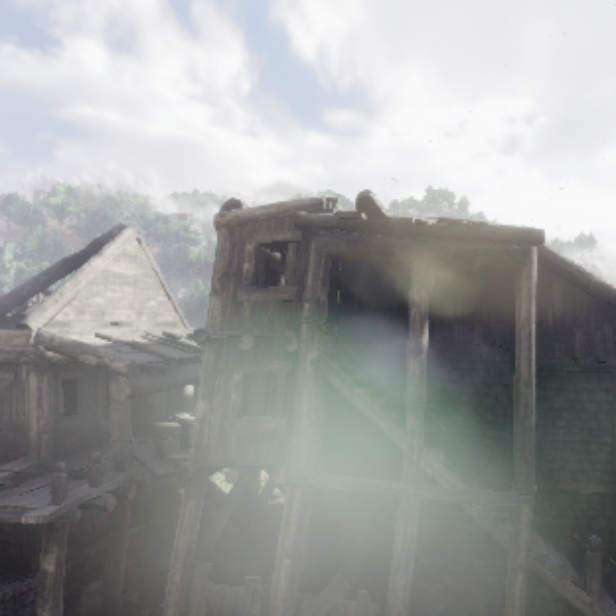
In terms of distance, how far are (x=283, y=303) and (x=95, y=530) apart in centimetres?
918

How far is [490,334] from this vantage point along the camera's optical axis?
48.9 ft

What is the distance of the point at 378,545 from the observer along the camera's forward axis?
588 inches

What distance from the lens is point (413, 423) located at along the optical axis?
12.9 meters

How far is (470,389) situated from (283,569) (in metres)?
5.83

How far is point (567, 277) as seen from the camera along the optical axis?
572 inches

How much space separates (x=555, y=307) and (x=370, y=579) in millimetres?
7908

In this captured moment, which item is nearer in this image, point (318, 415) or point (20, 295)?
point (318, 415)

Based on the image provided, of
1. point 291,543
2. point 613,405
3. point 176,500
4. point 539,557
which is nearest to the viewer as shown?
point 539,557

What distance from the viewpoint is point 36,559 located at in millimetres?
15875

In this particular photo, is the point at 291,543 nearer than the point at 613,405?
Yes

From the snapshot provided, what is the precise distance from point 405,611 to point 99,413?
1029cm

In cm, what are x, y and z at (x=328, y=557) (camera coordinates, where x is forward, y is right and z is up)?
(1514, 60, -600)

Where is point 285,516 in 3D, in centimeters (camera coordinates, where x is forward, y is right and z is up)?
(1324, -36, -433)

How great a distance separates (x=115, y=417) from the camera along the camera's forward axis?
51.4 feet

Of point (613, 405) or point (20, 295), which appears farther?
point (20, 295)

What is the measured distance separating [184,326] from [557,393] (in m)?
14.4

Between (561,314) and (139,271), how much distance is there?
13018 mm

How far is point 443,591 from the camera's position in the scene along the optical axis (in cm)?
1452

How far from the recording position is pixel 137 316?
21128mm

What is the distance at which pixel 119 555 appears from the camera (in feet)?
50.5

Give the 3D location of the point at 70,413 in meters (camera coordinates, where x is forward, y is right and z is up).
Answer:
(17.61, -5.95, -2.78)

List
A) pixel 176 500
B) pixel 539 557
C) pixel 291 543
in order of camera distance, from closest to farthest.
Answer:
pixel 539 557 → pixel 291 543 → pixel 176 500
